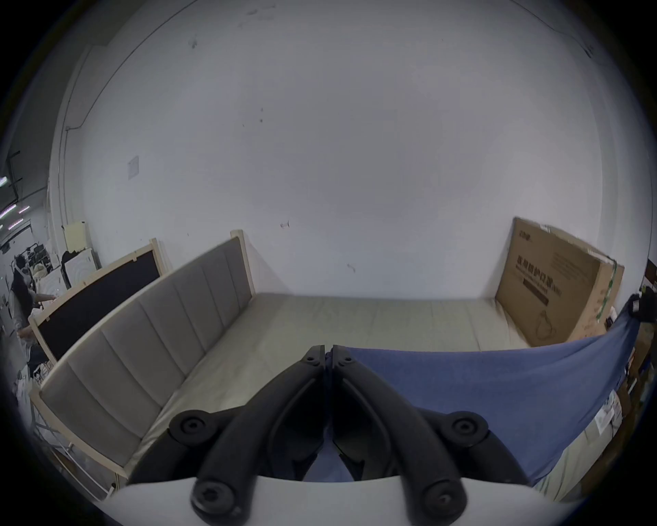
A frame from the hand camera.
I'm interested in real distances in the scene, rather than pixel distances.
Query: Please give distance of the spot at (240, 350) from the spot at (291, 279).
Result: around 48.9 cm
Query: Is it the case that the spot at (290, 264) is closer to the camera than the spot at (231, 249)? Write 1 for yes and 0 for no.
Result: 0
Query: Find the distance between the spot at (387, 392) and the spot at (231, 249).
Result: around 97.9 cm
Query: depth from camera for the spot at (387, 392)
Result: around 6.4 cm
